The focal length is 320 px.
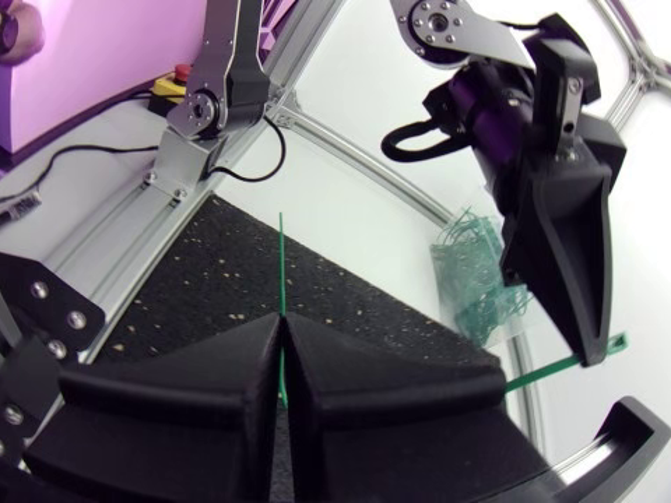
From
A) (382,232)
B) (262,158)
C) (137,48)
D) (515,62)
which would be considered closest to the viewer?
(515,62)

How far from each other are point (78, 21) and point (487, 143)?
4.863ft

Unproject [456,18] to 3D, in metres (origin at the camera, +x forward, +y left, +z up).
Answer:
(0.146, -0.081, 0.138)

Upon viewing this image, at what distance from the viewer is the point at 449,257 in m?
0.588

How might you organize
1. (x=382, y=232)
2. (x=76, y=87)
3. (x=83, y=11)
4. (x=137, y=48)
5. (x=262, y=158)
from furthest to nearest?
(x=137, y=48), (x=76, y=87), (x=83, y=11), (x=382, y=232), (x=262, y=158)

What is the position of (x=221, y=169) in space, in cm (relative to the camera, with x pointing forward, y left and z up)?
(33.6, 12.8, 9.3)

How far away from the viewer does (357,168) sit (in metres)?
0.712

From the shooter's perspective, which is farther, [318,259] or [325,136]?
[325,136]

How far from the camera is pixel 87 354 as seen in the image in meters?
0.175

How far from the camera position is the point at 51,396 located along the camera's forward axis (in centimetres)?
12.2

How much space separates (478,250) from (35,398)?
1.924 ft

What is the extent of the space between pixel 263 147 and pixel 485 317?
490mm

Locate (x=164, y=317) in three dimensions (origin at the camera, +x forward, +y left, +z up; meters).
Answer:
(0.244, 0.147, -0.060)

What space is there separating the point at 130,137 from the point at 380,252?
43.9cm

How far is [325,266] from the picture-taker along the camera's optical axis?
0.415 m

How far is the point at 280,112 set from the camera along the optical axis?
62.6 centimetres

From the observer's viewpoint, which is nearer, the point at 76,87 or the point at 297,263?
the point at 297,263

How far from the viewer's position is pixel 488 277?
0.457m

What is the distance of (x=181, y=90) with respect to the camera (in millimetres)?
433

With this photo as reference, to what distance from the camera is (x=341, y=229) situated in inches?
20.16

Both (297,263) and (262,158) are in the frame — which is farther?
(262,158)

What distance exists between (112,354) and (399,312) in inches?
14.29

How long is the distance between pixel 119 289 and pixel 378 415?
245 mm
